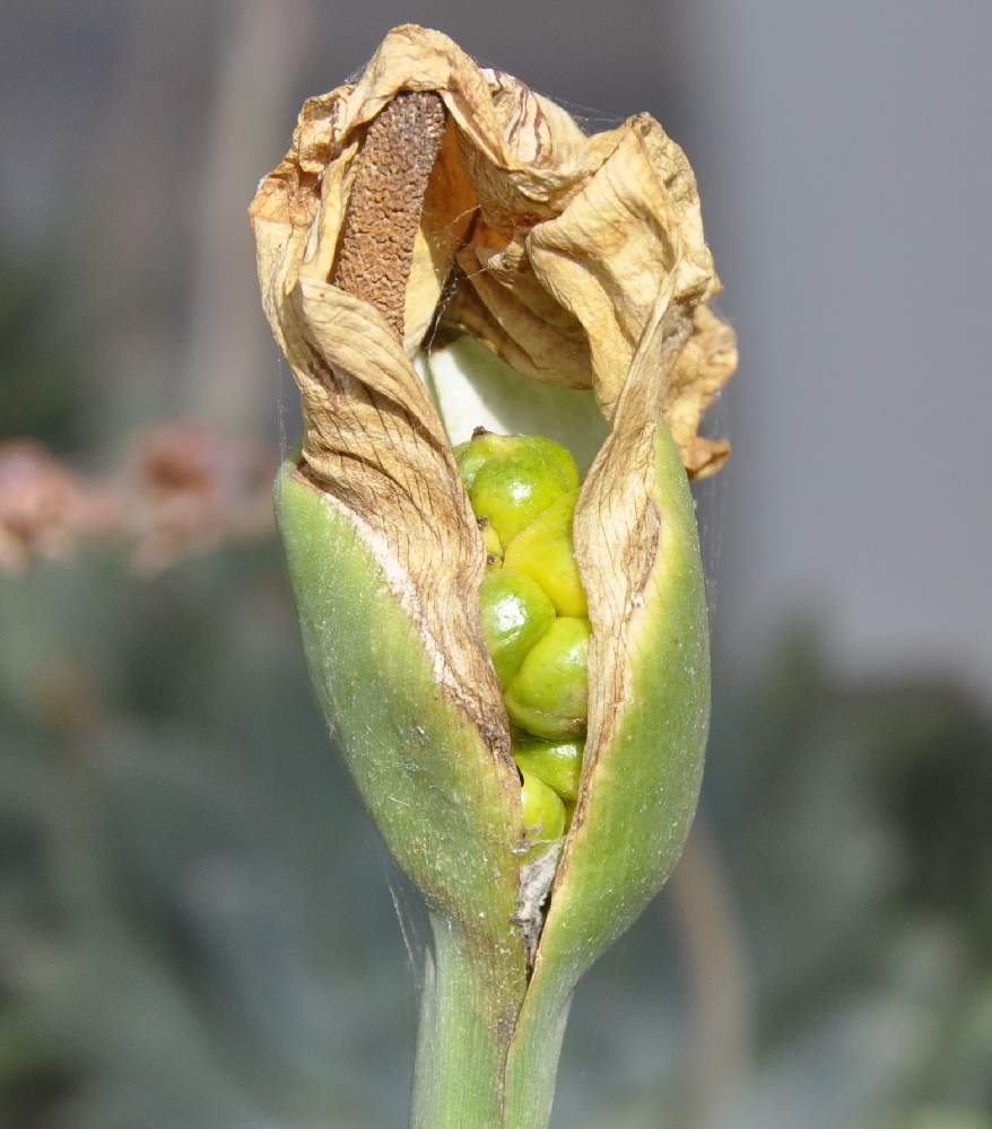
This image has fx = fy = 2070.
[INFO] the ripening fruit cluster near 532,611 len (cm): 3.9
[INFO] the ripening fruit cluster near 532,611 camera distance (cm): 20.1
